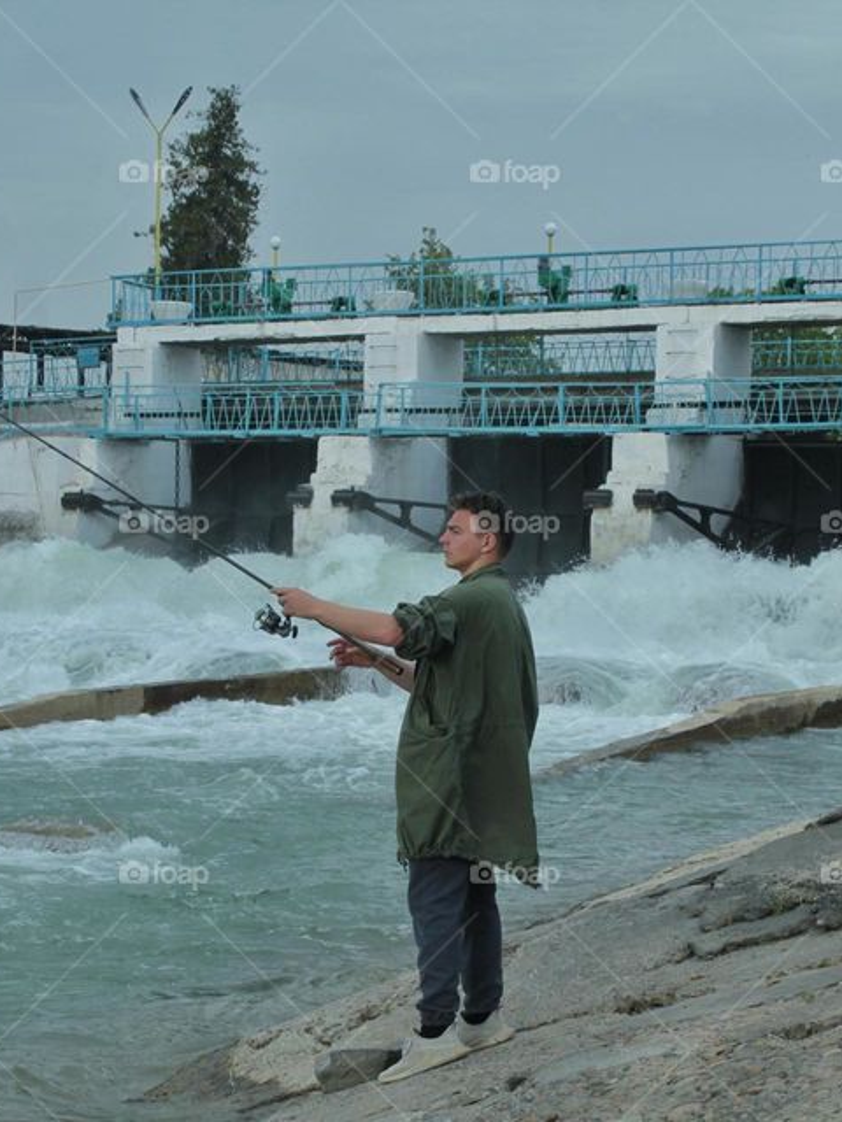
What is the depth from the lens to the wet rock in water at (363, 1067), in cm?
641.0
